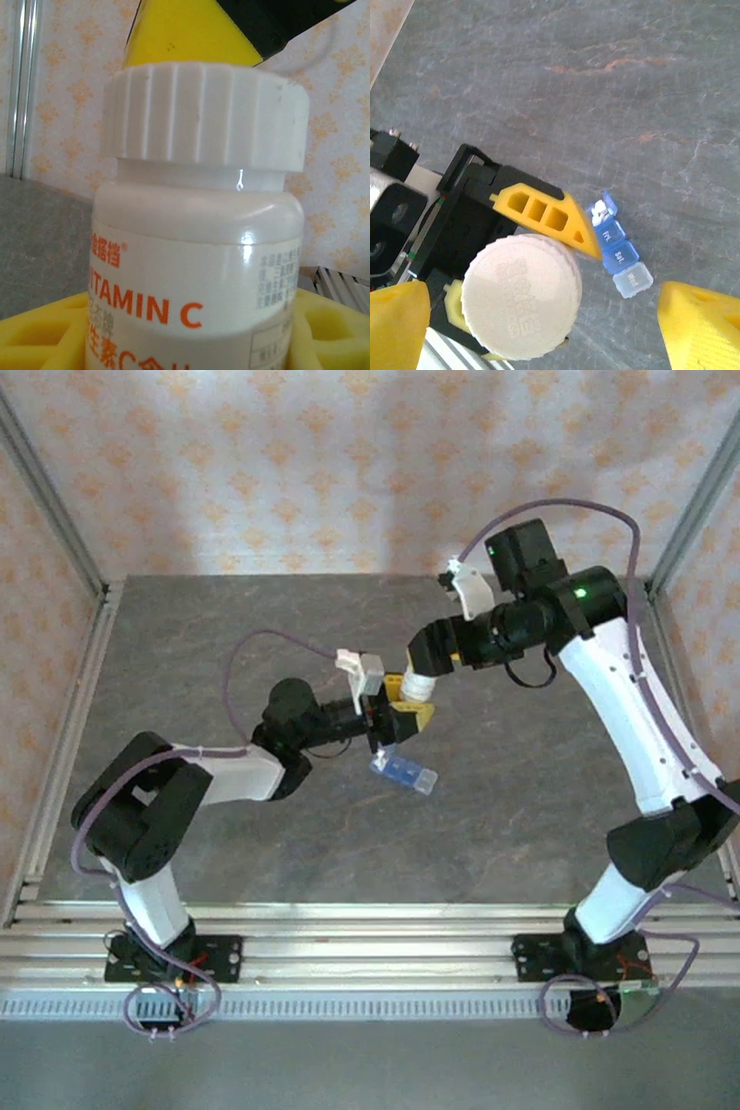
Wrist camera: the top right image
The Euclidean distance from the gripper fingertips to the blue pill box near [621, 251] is 27.7 cm.
